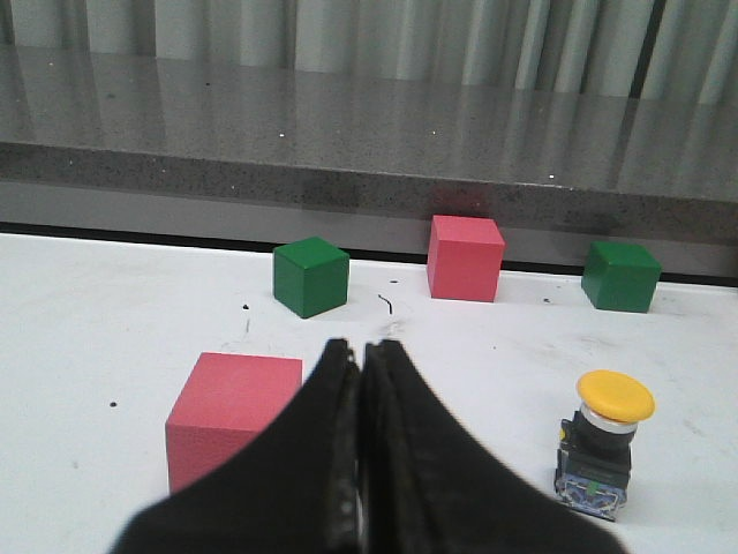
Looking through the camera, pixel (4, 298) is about forty-eight centimetres away.
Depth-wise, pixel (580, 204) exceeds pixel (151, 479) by twenty-four centimetres.
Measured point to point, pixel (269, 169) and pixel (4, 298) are twenty-five centimetres apart.
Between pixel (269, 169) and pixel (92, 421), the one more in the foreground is pixel (92, 421).
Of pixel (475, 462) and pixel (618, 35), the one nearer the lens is pixel (475, 462).
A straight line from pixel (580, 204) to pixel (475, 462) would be fifty-two centimetres long.
